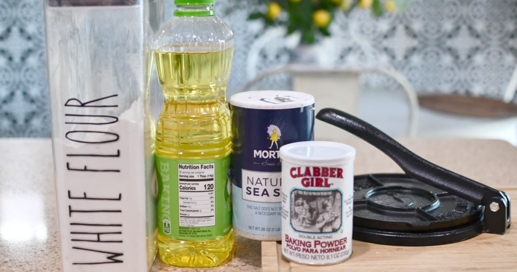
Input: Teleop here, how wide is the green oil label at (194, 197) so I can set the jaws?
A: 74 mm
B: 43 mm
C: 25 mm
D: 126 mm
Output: A
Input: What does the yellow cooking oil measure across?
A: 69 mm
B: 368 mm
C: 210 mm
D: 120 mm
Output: A
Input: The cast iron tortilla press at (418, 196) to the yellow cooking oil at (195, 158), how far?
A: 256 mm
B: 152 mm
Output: A
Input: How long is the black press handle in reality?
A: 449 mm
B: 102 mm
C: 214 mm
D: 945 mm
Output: C
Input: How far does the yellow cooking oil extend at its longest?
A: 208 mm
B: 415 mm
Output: A
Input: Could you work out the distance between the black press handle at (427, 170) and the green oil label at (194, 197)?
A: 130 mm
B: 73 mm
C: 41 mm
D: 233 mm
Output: D
